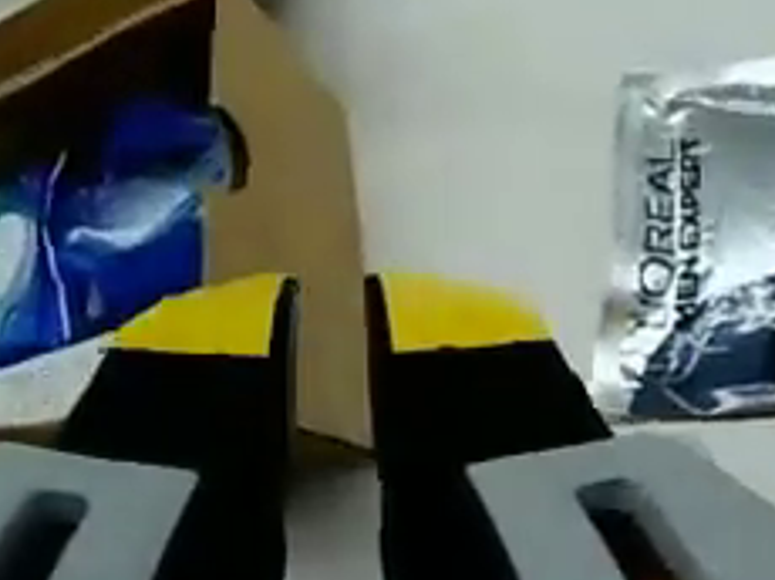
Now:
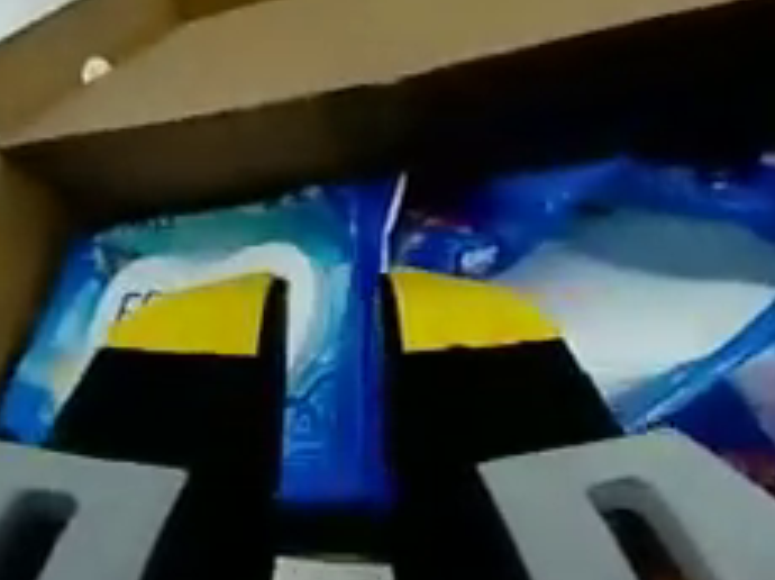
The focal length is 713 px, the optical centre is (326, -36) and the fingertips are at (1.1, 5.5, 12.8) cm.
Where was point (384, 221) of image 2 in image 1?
[48, 183]
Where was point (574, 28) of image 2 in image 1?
[108, 34]
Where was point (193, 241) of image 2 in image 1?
out of view
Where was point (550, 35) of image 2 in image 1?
[97, 41]
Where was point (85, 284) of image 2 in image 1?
out of view
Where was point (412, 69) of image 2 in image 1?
[34, 77]
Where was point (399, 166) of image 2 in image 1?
[59, 146]
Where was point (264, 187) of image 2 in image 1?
out of view
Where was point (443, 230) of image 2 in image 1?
[79, 180]
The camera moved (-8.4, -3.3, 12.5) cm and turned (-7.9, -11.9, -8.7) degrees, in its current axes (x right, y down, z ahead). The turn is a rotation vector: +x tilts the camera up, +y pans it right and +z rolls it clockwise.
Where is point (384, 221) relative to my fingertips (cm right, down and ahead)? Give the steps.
In image 1: (48, 183)
Lens distortion: too large to triangulate
Depth by eye: about 19.3 cm
Right of the camera: about 1.6 cm
Down from the camera: about 7.3 cm
Offset = (right, down, depth) - fingertips = (1.6, 7.3, 19.3) - (1.1, 5.5, 12.8) = (0.5, 1.8, 6.5) cm
Would closing now pinch that exact spot? no
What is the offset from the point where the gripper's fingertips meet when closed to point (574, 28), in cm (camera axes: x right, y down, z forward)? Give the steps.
In image 1: (108, 34)
Lens distortion: small
Corrected for the turn = (108, 34) rotated by (7.9, 11.9, 8.7) degrees = (262, -87)
Parallax in x = 262 - 574 = -312 px
Pixels from centre = 262 - 326 = -64 px
Depth = (focal length * move right - pixels from centre * move ahead) / parallax = (713 * (-8.4) - (-64) * 12.5) / (-312) = (-5989.2 - (-800)) / (-312) = -5189.2 / (-312) = 16.6 cm
Right of the camera: about 6.1 cm
Down from the camera: about 1.6 cm
Offset = (right, down, depth) - fingertips = (6.1, 1.6, 16.6) - (1.1, 5.5, 12.8) = (5.0, -3.9, 3.8) cm
Would closing now pinch that exact spot? no
